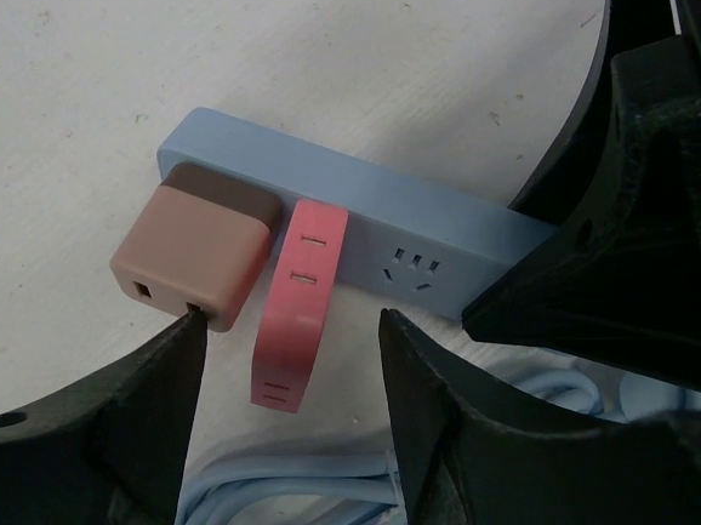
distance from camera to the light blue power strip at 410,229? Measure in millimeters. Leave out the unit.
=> 155
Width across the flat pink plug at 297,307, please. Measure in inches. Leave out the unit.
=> 0.6
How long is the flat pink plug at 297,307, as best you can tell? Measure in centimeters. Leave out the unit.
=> 6.8
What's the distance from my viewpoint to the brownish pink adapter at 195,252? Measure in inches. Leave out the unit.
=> 5.6
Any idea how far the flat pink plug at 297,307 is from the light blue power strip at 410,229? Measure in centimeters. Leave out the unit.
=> 5.1
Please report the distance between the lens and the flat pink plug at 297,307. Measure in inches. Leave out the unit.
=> 4.9
